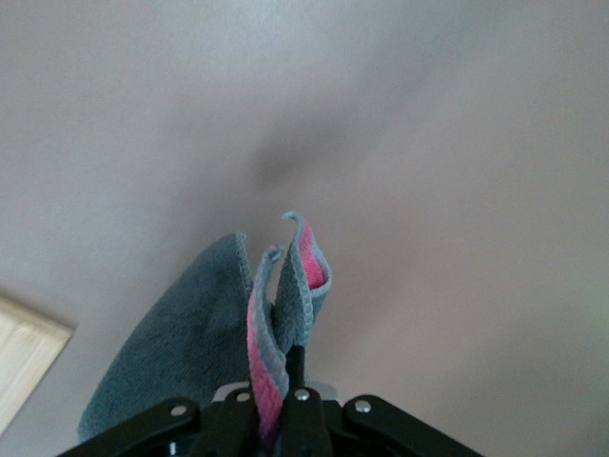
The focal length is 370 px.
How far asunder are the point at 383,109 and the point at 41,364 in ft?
1.252

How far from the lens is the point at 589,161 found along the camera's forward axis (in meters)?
0.336

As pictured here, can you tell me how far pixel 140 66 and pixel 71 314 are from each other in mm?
233

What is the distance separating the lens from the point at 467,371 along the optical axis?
0.423 meters

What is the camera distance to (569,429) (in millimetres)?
488

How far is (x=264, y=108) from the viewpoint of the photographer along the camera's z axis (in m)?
0.288

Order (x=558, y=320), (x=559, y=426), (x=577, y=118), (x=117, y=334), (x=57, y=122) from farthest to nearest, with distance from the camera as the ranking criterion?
(x=559, y=426) → (x=558, y=320) → (x=117, y=334) → (x=577, y=118) → (x=57, y=122)

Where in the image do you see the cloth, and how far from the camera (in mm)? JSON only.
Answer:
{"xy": [190, 333], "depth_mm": 173}

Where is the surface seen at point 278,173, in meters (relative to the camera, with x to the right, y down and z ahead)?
(-0.024, -0.047, 0.310)

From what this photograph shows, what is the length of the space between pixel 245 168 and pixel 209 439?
239mm

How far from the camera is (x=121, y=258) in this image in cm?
32.4

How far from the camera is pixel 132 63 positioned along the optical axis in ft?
0.872

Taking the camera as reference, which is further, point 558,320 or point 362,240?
point 558,320

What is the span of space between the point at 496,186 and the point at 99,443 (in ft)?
1.129

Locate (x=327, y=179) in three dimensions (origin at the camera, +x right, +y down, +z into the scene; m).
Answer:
(0.018, -0.043, 0.316)

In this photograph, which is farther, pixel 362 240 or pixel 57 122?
pixel 362 240

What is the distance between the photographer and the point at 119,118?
0.279 metres

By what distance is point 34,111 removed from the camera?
0.890ft
